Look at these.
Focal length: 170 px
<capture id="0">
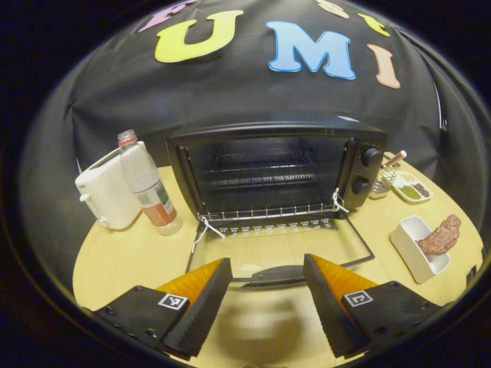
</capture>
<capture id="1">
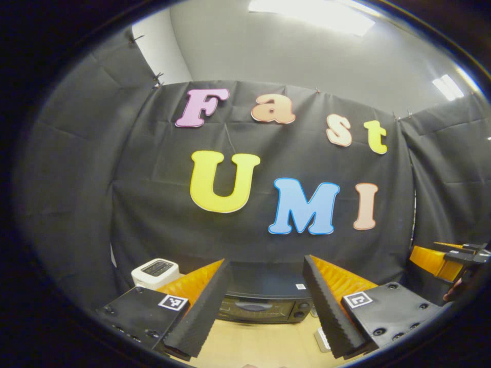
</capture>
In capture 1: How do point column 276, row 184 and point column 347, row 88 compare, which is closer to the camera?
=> Point column 276, row 184.
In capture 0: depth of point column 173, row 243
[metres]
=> 0.288 metres.
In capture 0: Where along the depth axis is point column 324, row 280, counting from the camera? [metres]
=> 0.086 metres.
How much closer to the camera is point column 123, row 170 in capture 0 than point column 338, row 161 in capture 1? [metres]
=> 0.381 metres.
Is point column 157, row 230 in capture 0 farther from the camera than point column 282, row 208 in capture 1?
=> No.
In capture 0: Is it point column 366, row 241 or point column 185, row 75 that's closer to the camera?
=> Point column 366, row 241.
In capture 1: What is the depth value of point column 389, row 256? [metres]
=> 0.413 metres.
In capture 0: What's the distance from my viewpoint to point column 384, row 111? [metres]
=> 0.462 metres.
